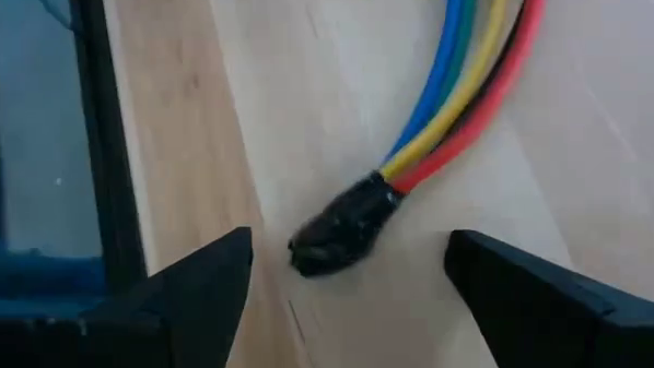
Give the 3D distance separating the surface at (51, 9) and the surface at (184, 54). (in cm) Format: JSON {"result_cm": 7.9}
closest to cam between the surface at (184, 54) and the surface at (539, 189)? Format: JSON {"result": "surface at (539, 189)"}
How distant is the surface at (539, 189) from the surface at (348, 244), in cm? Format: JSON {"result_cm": 5.4}
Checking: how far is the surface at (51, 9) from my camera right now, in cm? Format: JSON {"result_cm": 15.7}
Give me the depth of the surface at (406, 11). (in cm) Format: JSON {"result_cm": 11.3}
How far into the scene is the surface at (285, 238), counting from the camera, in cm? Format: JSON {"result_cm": 11.4}
